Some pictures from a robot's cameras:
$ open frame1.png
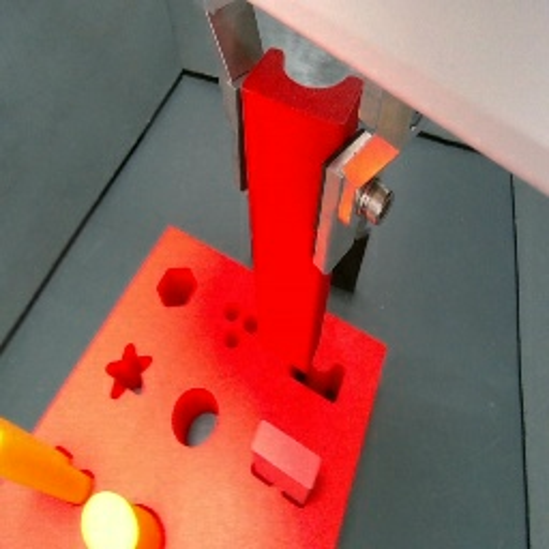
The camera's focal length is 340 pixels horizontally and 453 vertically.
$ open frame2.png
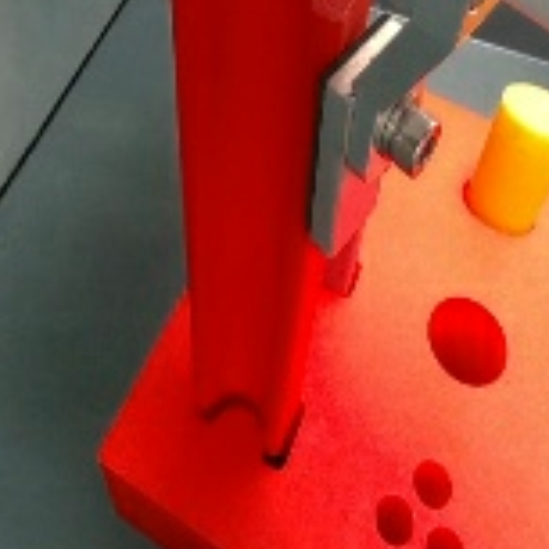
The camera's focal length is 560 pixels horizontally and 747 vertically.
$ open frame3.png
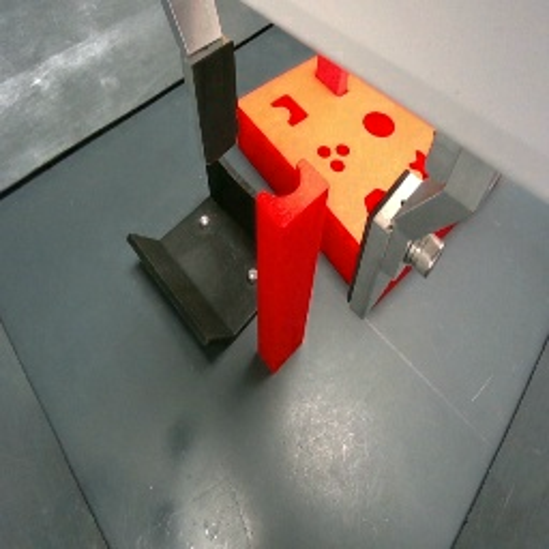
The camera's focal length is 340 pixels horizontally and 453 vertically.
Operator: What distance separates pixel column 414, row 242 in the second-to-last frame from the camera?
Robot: 28.1 centimetres.
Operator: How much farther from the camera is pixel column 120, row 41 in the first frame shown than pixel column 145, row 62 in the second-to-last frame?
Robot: 6.6 centimetres.
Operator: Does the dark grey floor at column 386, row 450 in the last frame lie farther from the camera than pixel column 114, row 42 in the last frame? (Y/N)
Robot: N.
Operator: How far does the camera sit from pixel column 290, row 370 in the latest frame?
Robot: 30.2 centimetres.
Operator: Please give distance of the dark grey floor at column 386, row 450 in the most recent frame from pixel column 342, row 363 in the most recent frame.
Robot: 6.5 centimetres.
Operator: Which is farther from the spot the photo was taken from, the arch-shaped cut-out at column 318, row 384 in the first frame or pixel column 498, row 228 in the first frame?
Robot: Pixel column 498, row 228 in the first frame.
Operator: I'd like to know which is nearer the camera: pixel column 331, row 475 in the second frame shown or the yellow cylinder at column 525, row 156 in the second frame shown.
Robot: Pixel column 331, row 475 in the second frame shown.
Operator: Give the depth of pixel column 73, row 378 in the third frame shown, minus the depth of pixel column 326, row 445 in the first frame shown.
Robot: 4.2 centimetres.
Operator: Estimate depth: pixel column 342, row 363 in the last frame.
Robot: 30.5 centimetres.
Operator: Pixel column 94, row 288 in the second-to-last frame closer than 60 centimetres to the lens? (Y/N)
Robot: Y.
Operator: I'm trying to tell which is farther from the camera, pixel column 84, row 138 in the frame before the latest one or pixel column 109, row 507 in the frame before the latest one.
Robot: Pixel column 84, row 138 in the frame before the latest one.
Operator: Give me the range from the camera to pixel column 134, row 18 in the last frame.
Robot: 44.9 centimetres.
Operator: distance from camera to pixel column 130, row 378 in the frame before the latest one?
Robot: 28.9 centimetres.
